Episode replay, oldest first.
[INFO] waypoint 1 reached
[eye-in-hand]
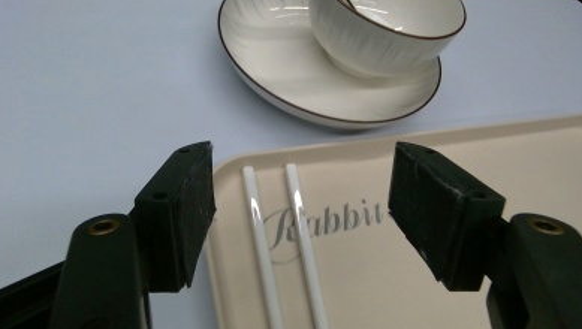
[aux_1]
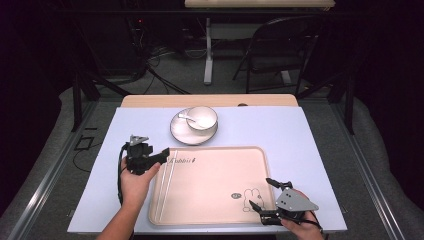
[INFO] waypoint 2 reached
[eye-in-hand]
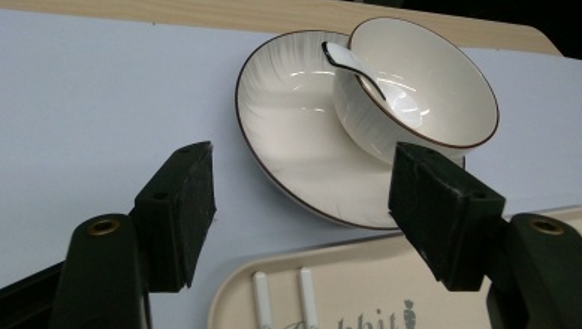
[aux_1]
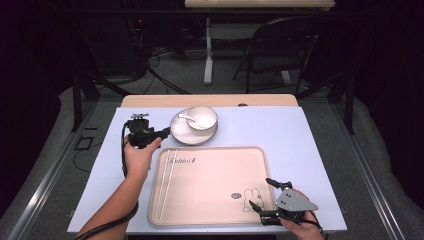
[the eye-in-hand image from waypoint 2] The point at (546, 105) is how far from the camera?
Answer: 387 mm.
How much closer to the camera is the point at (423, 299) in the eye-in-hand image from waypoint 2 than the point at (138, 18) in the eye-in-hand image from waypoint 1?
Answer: 53 mm.
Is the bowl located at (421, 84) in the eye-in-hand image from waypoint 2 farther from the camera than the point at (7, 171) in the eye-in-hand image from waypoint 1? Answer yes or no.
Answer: Yes.
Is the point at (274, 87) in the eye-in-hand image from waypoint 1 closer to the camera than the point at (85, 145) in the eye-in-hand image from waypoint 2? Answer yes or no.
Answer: No.
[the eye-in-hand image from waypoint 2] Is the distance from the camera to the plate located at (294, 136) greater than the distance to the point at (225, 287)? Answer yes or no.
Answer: Yes.
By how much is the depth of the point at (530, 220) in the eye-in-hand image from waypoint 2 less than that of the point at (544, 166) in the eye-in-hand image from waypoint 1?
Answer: 201 mm.
